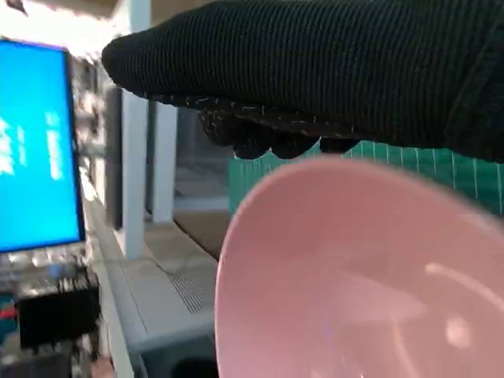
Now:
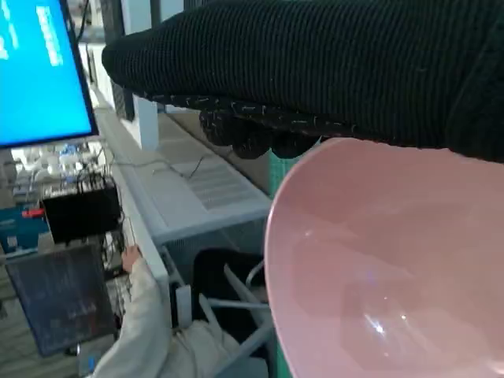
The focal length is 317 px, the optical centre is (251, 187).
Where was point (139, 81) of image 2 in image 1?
on the gripper
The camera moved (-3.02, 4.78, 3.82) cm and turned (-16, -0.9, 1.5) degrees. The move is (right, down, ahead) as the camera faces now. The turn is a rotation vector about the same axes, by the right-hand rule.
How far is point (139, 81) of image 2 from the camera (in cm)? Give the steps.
In image 1: it moves with the camera, so can't triangulate
Estimated depth: about 8.1 cm
